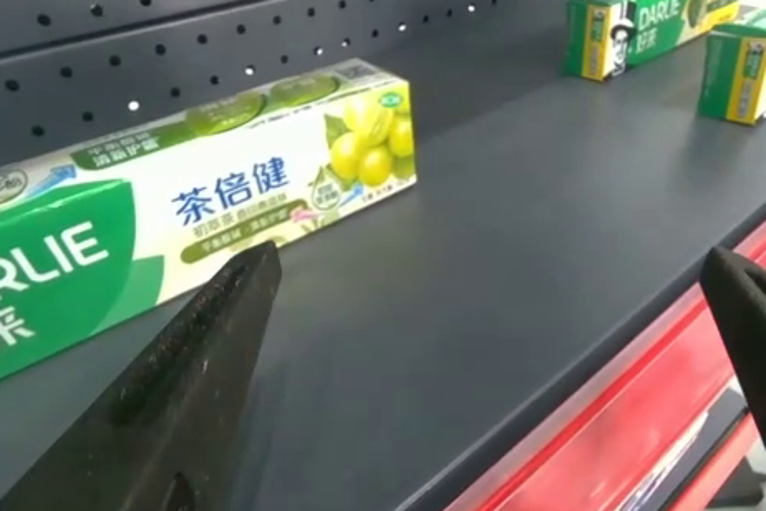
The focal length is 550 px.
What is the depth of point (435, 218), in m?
0.25
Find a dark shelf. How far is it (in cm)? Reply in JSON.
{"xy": [546, 271], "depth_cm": 21.7}
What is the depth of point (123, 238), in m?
0.19
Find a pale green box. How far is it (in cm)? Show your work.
Location: (133, 221)
Edges: (121, 132), (181, 293)
Size in pixels = √((181 - 121)² + (293 - 132)²) = 172 px
Actual size ≈ 6.2 cm
Distance from the camera = focal length × actual size / size in pixels = 550 × 6.2 / 172 = 19.8 cm
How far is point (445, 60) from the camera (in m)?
0.39
